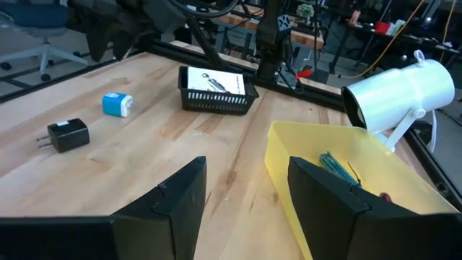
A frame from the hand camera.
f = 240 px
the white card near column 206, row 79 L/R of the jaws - Left.
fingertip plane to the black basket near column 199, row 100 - 0.34 m.
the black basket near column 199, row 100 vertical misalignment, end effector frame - Down 0.05 m.
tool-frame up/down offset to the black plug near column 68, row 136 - Down 0.06 m.
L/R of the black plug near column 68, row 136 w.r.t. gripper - Left.
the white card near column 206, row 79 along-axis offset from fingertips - 0.38 m.
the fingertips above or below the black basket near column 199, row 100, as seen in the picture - Below.
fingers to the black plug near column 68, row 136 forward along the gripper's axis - 0.18 m.
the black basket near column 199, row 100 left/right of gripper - Left.
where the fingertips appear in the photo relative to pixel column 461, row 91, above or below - Below.
